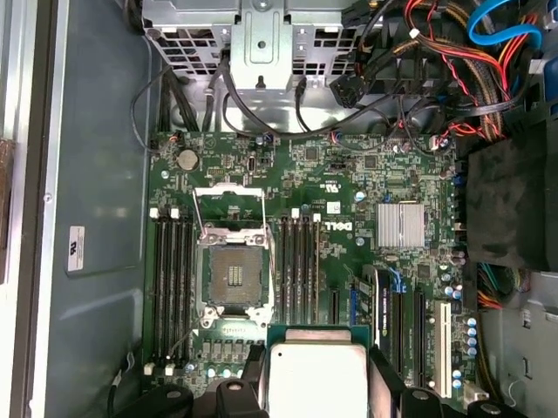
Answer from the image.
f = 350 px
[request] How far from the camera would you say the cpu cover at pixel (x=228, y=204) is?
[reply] 34.3 cm.
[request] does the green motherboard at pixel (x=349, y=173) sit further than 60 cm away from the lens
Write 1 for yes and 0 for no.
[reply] 0
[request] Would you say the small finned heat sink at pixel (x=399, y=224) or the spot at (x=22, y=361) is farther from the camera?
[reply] The small finned heat sink at pixel (x=399, y=224).
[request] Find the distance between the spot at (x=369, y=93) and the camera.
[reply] 29.4 cm.
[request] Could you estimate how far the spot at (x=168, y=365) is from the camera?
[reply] 32.1 cm.
